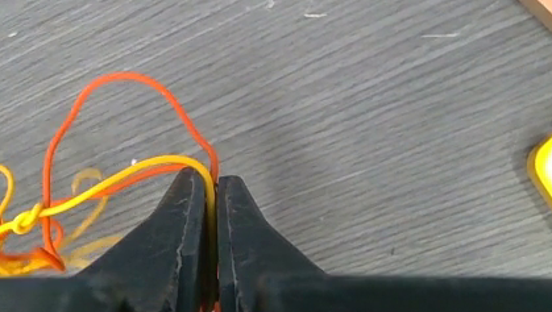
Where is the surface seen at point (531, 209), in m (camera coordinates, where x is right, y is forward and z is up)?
(0.085, 0.202, -0.018)

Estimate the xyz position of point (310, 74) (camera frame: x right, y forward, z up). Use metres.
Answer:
(0.013, 0.223, 0.032)

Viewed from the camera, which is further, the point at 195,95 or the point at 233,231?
the point at 195,95

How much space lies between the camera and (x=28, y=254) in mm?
236

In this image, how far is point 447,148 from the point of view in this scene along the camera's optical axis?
209mm

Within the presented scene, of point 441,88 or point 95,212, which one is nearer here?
point 441,88

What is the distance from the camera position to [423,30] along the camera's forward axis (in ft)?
0.704

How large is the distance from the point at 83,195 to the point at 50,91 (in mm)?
61

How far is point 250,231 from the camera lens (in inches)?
4.05

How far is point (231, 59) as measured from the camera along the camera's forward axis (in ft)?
0.758

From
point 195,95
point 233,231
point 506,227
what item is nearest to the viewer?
point 233,231

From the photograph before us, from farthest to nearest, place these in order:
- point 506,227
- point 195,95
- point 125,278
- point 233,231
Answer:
point 195,95
point 506,227
point 233,231
point 125,278

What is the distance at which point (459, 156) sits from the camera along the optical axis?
0.683 feet

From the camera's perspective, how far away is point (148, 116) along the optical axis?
0.237 metres

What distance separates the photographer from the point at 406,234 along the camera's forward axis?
0.210 meters

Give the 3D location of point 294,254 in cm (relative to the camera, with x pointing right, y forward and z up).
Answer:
(0.3, 9.4, -1.6)

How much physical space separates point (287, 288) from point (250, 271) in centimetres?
5.0

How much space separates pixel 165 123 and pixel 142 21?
0.047m

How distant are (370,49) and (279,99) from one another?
3.9 centimetres

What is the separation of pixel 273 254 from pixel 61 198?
0.178 meters

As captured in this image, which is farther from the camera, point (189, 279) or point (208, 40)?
point (208, 40)

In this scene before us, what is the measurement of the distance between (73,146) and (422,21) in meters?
0.154

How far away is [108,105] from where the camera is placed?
0.794 ft
